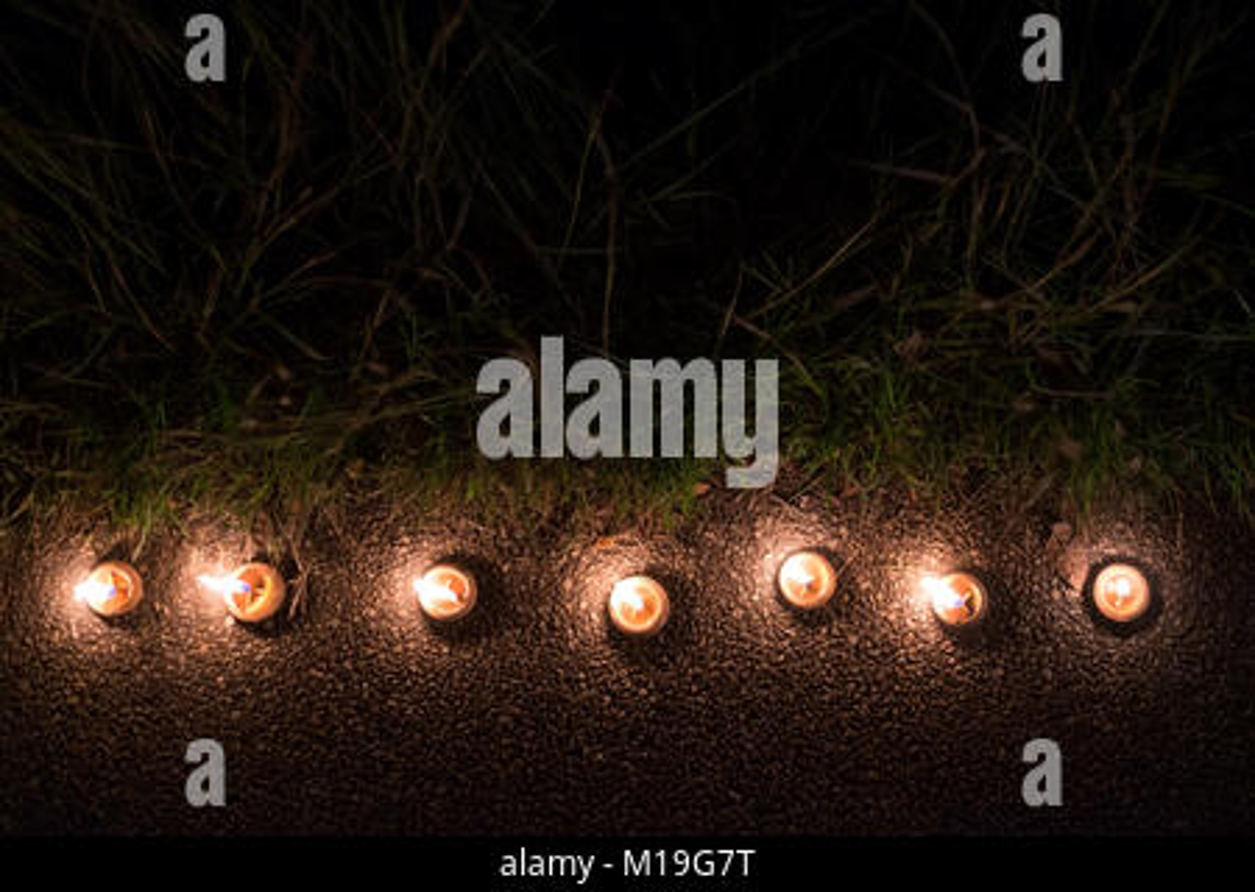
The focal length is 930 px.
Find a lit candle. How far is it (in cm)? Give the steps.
Pixel: (249, 592)
Opposite edges: (202, 583), (285, 592)
Size in the image = √((285 - 202)² + (592 - 583)²) = 83 px
Actual size ≈ 8.0 cm
Distance from the camera = focal length × actual size / size in the image = 930 × 8.0 / 83 = 89.6 cm
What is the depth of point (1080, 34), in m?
0.852
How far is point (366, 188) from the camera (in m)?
0.859
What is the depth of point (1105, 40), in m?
0.863
